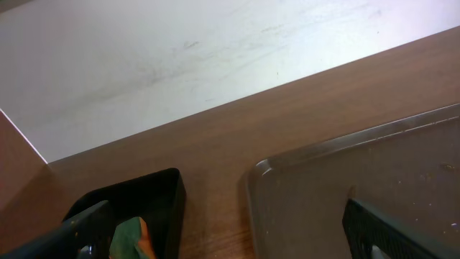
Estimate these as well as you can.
Query: Before grasping the sponge at 130,241, should you move the gripper right?
(A) Yes
(B) No
Result: B
Query: What's the distance from my viewpoint to the brown tray at 359,180?
(A) 42.7 inches
(B) 11.5 inches
(C) 22.2 inches
Result: B
Query: Up or down in my own frame, to aim at the sponge at 130,241?
(A) down
(B) up
Result: A
Query: How much more must the gripper move forward for its fingers to be level with the sponge at 130,241?
(A) 5.0 inches
(B) 8.5 inches
Result: A
Query: If I wanted my jaws lined up with the brown tray at 359,180, how far would I slide sideways?
(A) right: 6.4 inches
(B) left: 6.4 inches
Result: A
